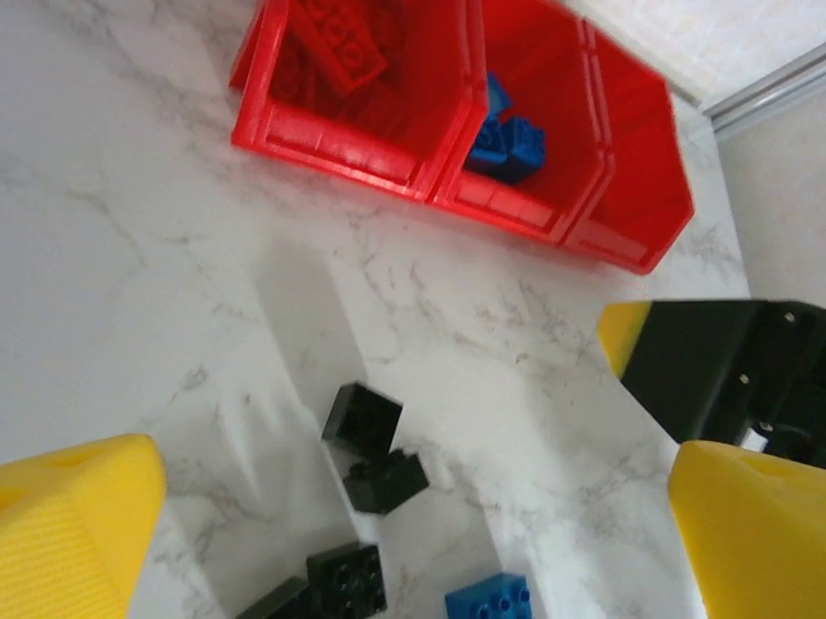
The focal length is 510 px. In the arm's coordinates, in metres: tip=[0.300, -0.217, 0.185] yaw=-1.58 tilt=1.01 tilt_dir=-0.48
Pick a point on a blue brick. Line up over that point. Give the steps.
Blue brick: at (500, 596)
Going straight down, the gripper lands at: (195, 473)
Offset right in the image ~ 0.166 m
Offset up in the image ~ -0.062 m
Image right, in the arm's axes = (cos(yaw), sin(yaw)) = (cos(-1.58), sin(-1.58)) = (-0.009, -1.000)
Image up, in the arm's axes = (-sin(yaw), cos(yaw)) = (1.000, -0.009)
Move = offset right * image right + offset up * image up = 0.166 * (-0.009, -1.000) + (-0.062) * (1.000, -0.009) = (-0.063, -0.165) m
Target = tip + move = (0.300, -0.217) + (-0.063, -0.165) = (0.237, -0.382) m
Distance to move = sqrt((-0.063)**2 + (-0.165)**2) = 0.177 m
Lined up before moving (within 0.02 m)? 0.177 >= 0.02, so no
